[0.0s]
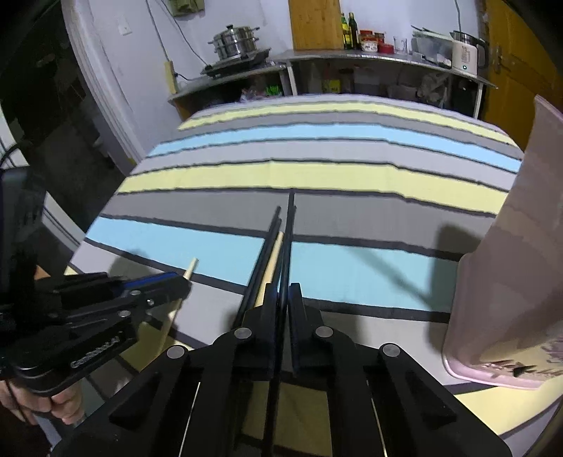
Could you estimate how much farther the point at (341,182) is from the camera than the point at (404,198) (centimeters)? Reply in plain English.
2.7 cm, approximately.
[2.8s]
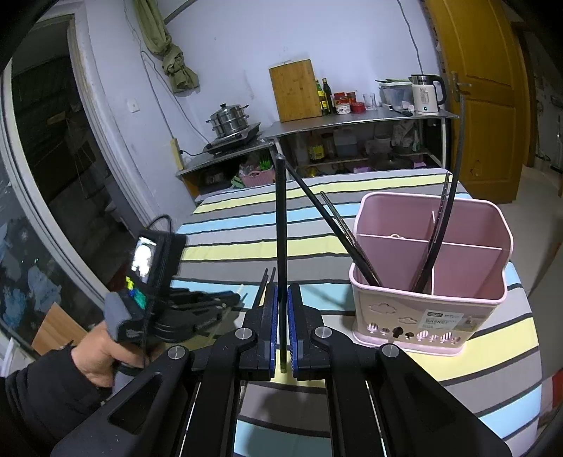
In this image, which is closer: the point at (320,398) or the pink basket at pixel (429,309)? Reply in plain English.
That's the pink basket at pixel (429,309).
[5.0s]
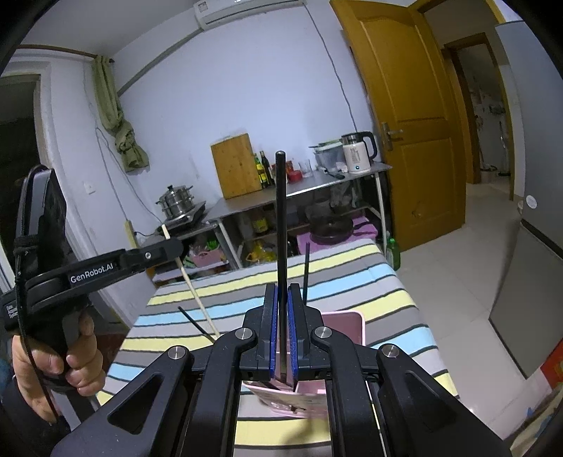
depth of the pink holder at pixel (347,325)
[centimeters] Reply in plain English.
24.2 cm, roughly.
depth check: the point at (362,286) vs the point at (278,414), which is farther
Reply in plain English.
The point at (362,286), it's more distant.
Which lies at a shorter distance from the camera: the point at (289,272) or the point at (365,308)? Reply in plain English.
The point at (365,308), by the look of it.
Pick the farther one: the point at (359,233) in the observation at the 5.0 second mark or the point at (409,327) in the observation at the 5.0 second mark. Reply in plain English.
The point at (359,233) in the observation at the 5.0 second mark is the more distant one.
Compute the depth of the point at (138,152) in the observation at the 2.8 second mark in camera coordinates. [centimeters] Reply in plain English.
Close to 106.4 cm.
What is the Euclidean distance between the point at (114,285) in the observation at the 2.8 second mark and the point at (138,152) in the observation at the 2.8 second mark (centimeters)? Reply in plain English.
Somewhere around 147.0 cm.
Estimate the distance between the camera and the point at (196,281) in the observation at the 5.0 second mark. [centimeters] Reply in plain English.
69.5 cm or so.
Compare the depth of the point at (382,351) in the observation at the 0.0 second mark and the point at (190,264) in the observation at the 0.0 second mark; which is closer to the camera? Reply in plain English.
The point at (382,351) in the observation at the 0.0 second mark, by the look of it.
